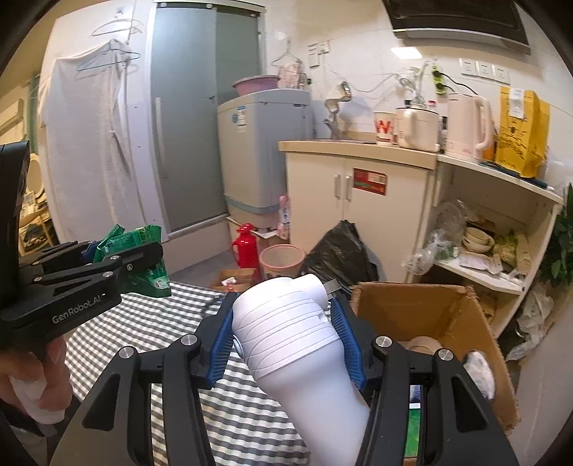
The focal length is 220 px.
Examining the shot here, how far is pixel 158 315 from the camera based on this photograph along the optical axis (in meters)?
0.413

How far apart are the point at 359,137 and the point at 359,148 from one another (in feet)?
1.616

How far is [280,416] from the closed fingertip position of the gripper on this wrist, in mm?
232

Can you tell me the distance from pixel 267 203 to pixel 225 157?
1.429 ft

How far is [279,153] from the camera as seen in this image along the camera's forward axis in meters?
1.111

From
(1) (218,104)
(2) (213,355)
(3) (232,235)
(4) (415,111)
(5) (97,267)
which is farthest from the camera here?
(3) (232,235)

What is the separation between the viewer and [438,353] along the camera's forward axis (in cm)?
6.2

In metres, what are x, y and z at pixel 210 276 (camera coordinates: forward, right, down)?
(1.406, -0.504, 0.237)

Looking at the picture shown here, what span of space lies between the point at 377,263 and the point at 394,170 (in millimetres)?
378

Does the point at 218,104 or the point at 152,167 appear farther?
the point at 218,104

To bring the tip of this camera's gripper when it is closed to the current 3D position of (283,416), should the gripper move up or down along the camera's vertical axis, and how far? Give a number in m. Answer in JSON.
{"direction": "down", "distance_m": 0.206}

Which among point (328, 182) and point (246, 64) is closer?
point (328, 182)

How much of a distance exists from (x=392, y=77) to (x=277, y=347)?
49.50 inches

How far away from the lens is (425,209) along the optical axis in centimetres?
62.9

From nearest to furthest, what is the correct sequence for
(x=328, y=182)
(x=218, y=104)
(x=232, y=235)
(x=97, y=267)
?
(x=97, y=267) < (x=328, y=182) < (x=218, y=104) < (x=232, y=235)

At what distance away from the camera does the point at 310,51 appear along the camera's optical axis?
3.493 ft

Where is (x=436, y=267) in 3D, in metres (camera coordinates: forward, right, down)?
(0.926, 0.752, 0.136)

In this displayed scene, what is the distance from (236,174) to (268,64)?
3.378 ft

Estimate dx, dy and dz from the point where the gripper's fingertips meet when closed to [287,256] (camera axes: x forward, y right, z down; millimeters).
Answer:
(1090, 4, 51)

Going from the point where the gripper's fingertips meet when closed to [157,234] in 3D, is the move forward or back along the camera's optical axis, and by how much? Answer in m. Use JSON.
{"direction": "forward", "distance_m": 0.046}

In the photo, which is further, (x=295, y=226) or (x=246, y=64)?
(x=246, y=64)

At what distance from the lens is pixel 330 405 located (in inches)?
2.63

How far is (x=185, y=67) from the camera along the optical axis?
98.7 centimetres

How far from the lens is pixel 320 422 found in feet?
0.209

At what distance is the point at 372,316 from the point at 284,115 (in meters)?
1.082

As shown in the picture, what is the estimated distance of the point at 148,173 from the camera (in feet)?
3.627

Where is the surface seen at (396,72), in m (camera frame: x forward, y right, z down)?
(0.772, 0.555, -0.849)
